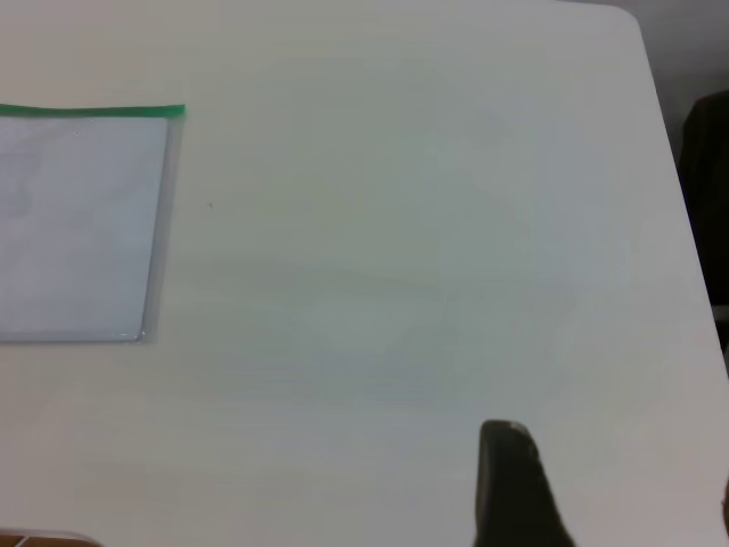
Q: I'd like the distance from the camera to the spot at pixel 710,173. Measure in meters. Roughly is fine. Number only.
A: 0.86
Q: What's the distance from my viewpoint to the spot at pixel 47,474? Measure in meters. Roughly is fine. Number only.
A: 0.42
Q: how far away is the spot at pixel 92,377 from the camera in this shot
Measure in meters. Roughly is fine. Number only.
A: 0.46
